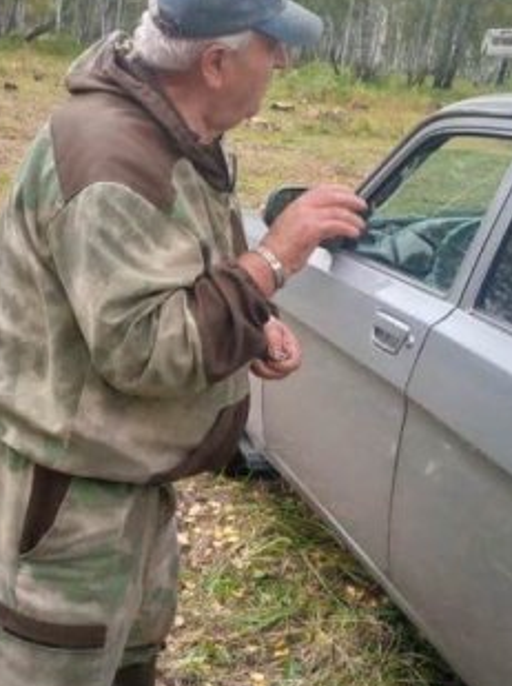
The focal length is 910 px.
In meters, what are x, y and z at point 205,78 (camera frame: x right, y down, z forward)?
(-0.09, -0.46, 1.56)

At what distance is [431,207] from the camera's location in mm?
2893

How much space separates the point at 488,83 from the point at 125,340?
11.9 ft

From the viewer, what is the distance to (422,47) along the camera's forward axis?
36838 millimetres

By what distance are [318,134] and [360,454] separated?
47.2ft

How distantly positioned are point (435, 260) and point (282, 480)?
4.66 feet

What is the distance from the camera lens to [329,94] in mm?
21975

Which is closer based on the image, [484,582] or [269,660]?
[484,582]

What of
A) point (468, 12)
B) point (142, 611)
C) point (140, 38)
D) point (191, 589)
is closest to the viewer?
point (140, 38)

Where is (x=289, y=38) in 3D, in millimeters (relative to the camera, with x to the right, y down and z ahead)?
(58, -536, 1594)

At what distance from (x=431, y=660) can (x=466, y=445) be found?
0.97m

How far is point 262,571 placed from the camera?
3.17 metres

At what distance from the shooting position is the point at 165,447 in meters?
1.59

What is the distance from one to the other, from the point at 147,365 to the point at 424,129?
1.74 meters

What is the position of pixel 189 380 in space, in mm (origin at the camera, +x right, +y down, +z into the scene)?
(-104, 58, 1413)

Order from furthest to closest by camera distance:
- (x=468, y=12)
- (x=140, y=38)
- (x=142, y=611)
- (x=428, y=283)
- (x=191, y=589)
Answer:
(x=468, y=12)
(x=191, y=589)
(x=428, y=283)
(x=142, y=611)
(x=140, y=38)

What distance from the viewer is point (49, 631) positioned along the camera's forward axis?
160 cm

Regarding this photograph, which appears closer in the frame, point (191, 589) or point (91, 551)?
point (91, 551)

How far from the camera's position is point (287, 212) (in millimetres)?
1659

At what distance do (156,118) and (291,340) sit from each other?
0.52 metres

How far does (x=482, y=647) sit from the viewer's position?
214cm

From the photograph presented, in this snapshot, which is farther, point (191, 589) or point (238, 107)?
point (191, 589)

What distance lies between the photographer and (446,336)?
229 cm
